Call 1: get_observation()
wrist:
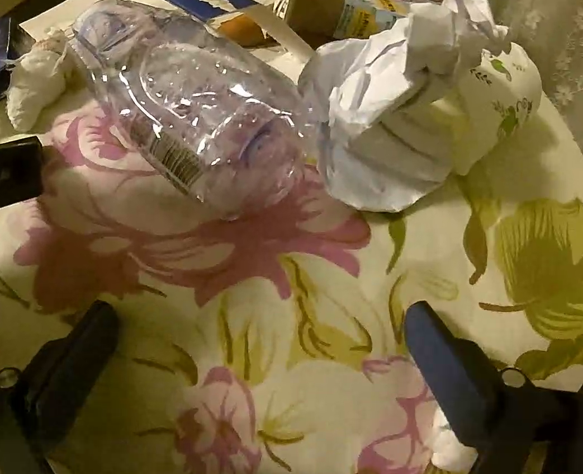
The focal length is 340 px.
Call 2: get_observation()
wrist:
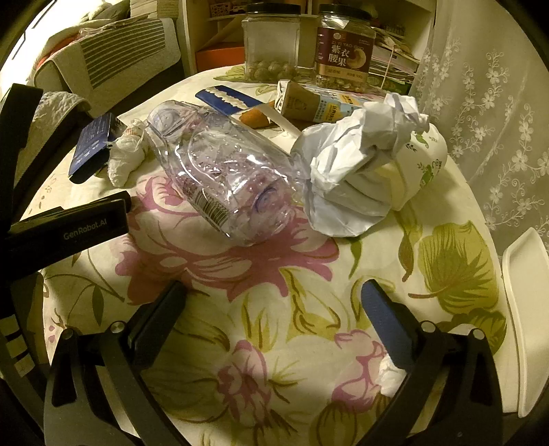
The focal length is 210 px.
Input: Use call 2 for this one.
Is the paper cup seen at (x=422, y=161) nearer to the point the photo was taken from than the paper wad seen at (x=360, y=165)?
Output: no
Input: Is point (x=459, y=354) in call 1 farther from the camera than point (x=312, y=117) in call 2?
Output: no
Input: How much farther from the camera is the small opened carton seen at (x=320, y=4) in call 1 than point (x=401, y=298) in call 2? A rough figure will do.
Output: 5 centimetres
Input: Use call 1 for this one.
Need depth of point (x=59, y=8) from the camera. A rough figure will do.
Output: 29 centimetres
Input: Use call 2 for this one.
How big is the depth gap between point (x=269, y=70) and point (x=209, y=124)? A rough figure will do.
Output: 18 centimetres
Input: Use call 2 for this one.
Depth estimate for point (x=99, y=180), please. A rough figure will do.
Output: 17 centimetres
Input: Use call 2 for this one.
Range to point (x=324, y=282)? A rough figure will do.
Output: 11 centimetres
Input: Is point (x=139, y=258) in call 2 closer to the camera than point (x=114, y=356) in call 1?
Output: no
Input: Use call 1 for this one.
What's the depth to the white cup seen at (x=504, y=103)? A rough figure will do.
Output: 13 centimetres
